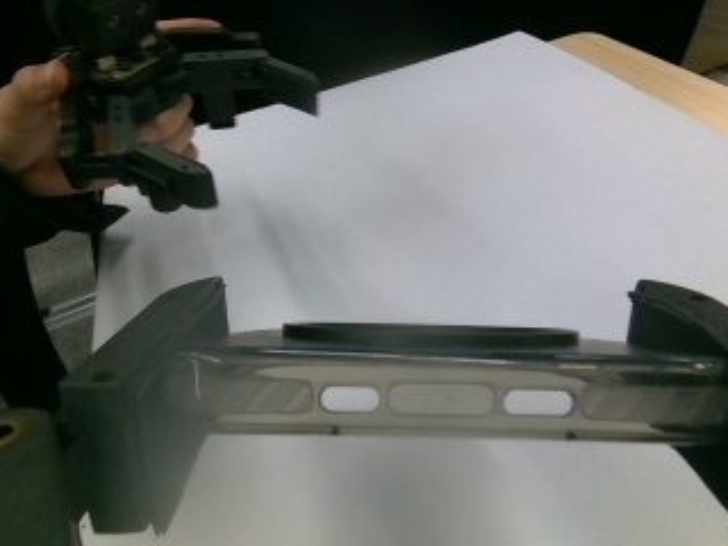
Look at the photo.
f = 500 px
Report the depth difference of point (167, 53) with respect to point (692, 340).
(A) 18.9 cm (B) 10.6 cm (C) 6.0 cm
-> (A) 18.9 cm
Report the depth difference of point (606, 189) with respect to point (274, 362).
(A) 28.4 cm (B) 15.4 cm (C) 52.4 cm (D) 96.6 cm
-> (A) 28.4 cm
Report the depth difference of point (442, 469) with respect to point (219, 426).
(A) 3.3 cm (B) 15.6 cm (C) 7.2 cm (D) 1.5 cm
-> (B) 15.6 cm
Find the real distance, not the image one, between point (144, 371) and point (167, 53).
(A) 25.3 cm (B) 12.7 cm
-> (A) 25.3 cm
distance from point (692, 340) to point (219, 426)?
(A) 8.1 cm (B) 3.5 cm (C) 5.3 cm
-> (A) 8.1 cm
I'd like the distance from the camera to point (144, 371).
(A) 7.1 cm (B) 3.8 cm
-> (A) 7.1 cm
